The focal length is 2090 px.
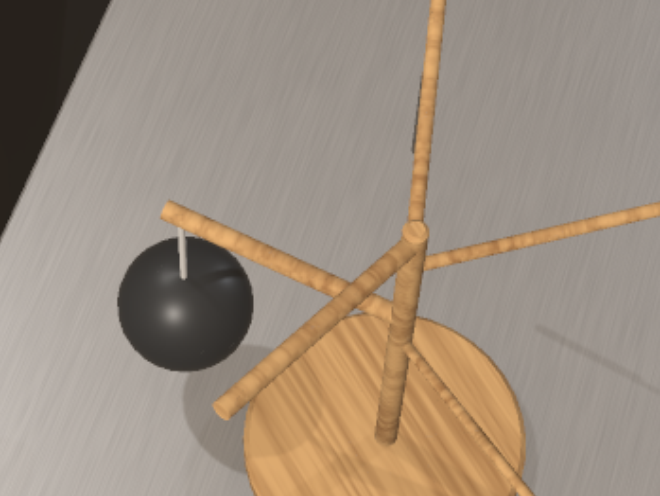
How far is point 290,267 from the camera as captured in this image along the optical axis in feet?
3.102

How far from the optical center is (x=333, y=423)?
1.065m

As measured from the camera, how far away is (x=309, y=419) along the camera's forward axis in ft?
3.496

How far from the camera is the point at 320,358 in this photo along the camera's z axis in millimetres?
1082

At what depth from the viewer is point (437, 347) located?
1.087 metres

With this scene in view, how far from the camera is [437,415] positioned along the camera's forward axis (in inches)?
42.08
